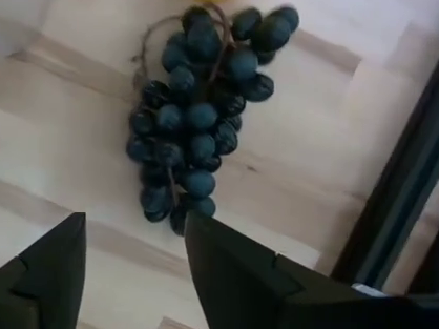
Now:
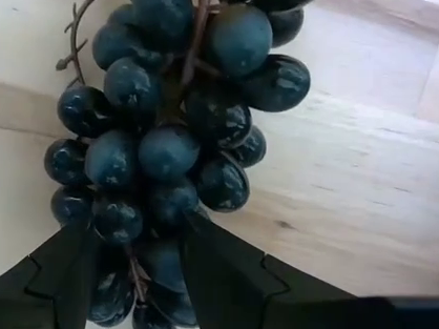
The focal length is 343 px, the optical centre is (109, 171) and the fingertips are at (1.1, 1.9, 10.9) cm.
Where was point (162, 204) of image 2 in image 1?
[197, 147]
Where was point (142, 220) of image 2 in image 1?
[183, 156]
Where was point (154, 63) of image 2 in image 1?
[196, 70]
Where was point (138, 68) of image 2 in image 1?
[189, 73]
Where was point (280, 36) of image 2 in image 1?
[262, 60]
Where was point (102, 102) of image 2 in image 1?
[165, 89]
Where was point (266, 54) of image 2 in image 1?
[254, 72]
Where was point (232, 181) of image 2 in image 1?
[230, 138]
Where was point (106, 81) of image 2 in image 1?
[171, 78]
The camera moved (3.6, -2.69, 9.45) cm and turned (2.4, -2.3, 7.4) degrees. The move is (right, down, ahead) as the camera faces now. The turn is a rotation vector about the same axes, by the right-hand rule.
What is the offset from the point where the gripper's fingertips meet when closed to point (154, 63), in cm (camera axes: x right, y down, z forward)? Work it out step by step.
Same point in image 1: (196, 70)
Lens distortion: small
Corrected for the turn = (196, 70) rotated by (-2.4, 2.3, -7.4) degrees = (197, 73)
Parallax in x = 197 − 154 = 43 px
Pixels from centre = 197 − 109 = 88 px
Depth = (focal length × move right − pixels from centre × move ahead) ÷ parallax = (343 × 3.6 − 88 × 9.45) ÷ 43 = (1234.8 − 831.6) ÷ 43 = 403.2 ÷ 43 = 9.4 cm
Right of the camera = (x − centre x) × depth ÷ focal length = (154 − 109) × 9.4 ÷ 343 = 1.2 cm
Down from the camera = (y − centre y) × depth ÷ focal length = (63 − 171) × 9.4 ÷ 343 = -3.0 cm
Offset = (right, down, depth) − fingertips = (1.2, -3.0, 9.4) − (1.1, 1.9, 10.9) = (0.1, -4.9, -1.5) cm
Is that point where the fingertips would close? no
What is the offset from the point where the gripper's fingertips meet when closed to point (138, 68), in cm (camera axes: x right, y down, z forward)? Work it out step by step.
Same point in image 1: (189, 73)
Lens distortion: small
Corrected for the turn = (189, 73) rotated by (-2.4, 2.3, -7.4) degrees = (190, 77)
Parallax in x = 190 − 138 = 52 px
Pixels from centre = 190 − 109 = 81 px
Depth = (focal length × move right − pixels from centre × move ahead) ÷ parallax = (343 × 3.6 − 81 × 9.45) ÷ 52 = (1234.8 − 765.45) ÷ 52 = 469.35 ÷ 52 = 9.0 cm
Right of the camera = (x − centre x) × depth ÷ focal length = (138 − 109) × 9.0 ÷ 343 = 0.8 cm
Down from the camera = (y − centre y) × depth ÷ focal length = (68 − 171) × 9.0 ÷ 343 = -2.7 cm
Offset = (right, down, depth) − fingertips = (0.8, -2.7, 9.0) − (1.1, 1.9, 10.9) = (-0.3, -4.6, -1.9) cm
Is that point where the fingertips would close? no
